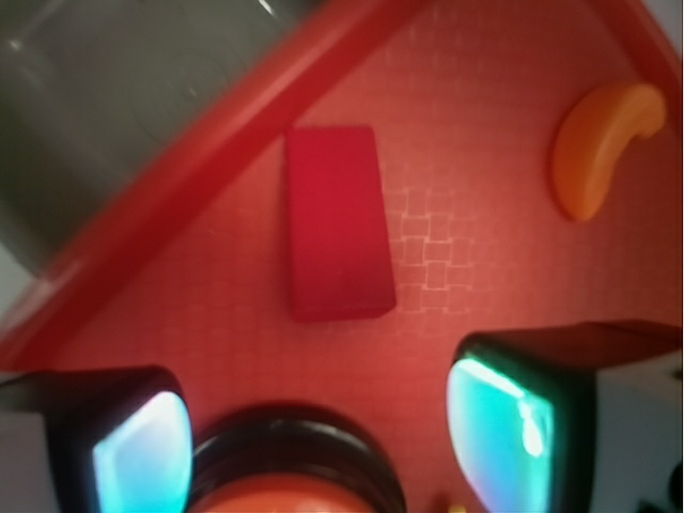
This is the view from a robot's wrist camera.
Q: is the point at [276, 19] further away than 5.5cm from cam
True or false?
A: true
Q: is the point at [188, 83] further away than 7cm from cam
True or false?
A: true
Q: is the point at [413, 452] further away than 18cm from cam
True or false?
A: false
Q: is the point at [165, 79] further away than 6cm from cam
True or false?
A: true
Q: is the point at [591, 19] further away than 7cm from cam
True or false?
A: true
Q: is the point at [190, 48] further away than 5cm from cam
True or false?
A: true
